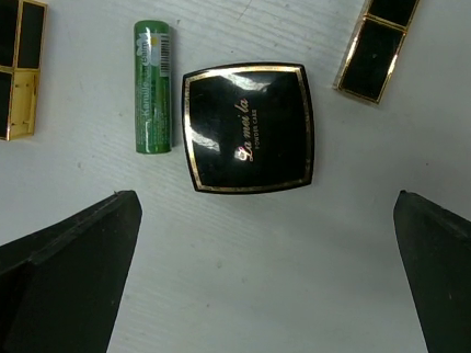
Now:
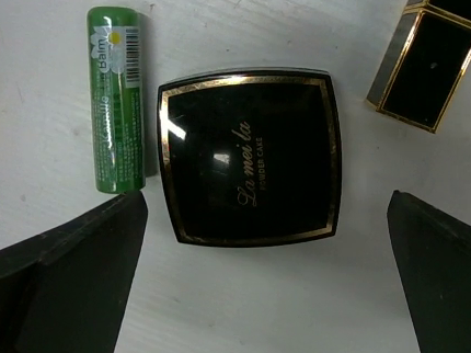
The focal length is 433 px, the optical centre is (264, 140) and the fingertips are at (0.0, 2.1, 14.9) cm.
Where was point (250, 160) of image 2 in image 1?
[247, 126]
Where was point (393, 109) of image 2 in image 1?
[348, 87]
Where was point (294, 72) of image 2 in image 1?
[278, 64]
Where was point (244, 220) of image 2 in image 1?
[244, 173]
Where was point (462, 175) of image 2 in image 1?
[406, 140]
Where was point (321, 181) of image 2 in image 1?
[299, 141]
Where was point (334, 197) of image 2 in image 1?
[309, 154]
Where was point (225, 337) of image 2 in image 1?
[229, 276]
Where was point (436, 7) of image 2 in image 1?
[373, 15]
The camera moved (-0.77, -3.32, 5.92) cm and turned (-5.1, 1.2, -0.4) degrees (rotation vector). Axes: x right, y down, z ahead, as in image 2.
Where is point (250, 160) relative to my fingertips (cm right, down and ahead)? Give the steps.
In image 1: (247, 126)
Lens distortion: small
Without the rotation = (247, 126) rotated by (5.1, -1.2, 0.4) degrees = (238, 87)
Shift in y = 87 − 160 = -73 px
Pixels from centre = 87 − 140 = -53 px
Depth = (focal length × move down − pixels from centre × move ahead) ÷ shift = (433 × (-3.32) − (-53) × 5.92) ÷ (-73) = (-1437.56 − (-313.76)) ÷ (-73) = -1123.8 ÷ (-73) = 15.4 cm
Right of the camera = (x − centre x) × depth ÷ focal length = (250 − 264) × 15.4 ÷ 433 = -0.5 cm
Down from the camera = (y − centre y) × depth ÷ focal length = (160 − 140) × 15.4 ÷ 433 = 0.7 cm
From the fingertips = (right, down, depth) − fingertips = (-0.5, 0.7, 15.4) − (0.0, 2.1, 14.9) = (-0.5, -1.4, 0.5) cm
If I closed now, would that point be between the fingertips? maybe
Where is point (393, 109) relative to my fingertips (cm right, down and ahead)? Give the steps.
In image 1: (348, 87)
Lens distortion: small
Without the rotation = (348, 87) rotated by (5.1, -1.2, 0.4) degrees = (340, 48)
Shift in y = 48 − 109 = -61 px
Pixels from centre = 48 − 140 = -92 px
Depth = (focal length × move down − pixels from centre × move ahead) ÷ shift = (433 × (-3.32) − (-92) × 5.92) ÷ (-61) = (-1437.56 − (-544.64)) ÷ (-61) = -892.92 ÷ (-61) = 14.6 cm
Right of the camera = (x − centre x) × depth ÷ focal length = (393 − 264) × 14.6 ÷ 433 = 4.3 cm
Down from the camera = (y − centre y) × depth ÷ focal length = (109 − 140) × 14.6 ÷ 433 = -1.0 cm
From the fingertips = (right, down, depth) − fingertips = (4.3, -1.0, 14.6) − (0.0, 2.1, 14.9) = (4.3, -3.1, -0.3) cm
If I closed now, would that point be between the fingertips? no
